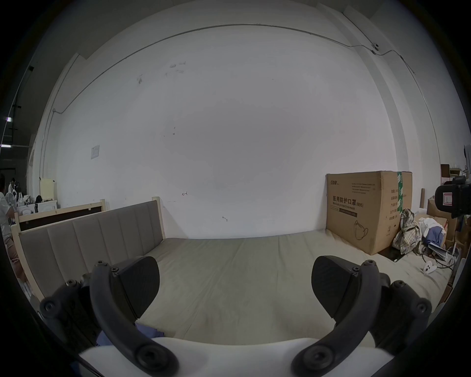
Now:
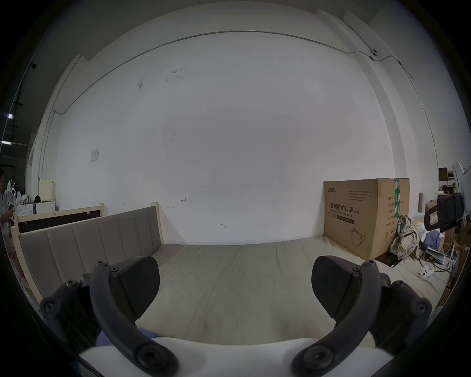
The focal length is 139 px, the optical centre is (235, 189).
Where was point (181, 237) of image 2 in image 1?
[183, 231]
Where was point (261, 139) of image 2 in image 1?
[262, 131]
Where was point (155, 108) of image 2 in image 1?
[155, 102]
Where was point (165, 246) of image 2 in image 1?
[167, 240]
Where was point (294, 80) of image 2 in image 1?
[295, 72]
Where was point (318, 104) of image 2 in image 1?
[319, 96]
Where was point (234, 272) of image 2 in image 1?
[236, 266]
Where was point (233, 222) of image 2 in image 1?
[235, 215]
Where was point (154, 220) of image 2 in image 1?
[155, 214]
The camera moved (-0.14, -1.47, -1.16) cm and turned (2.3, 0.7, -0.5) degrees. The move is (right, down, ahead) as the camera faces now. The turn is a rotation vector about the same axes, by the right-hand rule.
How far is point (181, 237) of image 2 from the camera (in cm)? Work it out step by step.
In image 1: (183, 231)
Lens distortion: too large to triangulate
Depth ≈ 114.0 cm
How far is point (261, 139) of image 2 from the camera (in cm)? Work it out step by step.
In image 1: (262, 131)
Lens distortion: small
Without the rotation = (262, 131) rotated by (-2.3, -0.7, 0.5) degrees = (260, 138)
Parallax in x = 260 - 261 = -1 px, too small to triangulate
Depth ≈ 111.0 cm
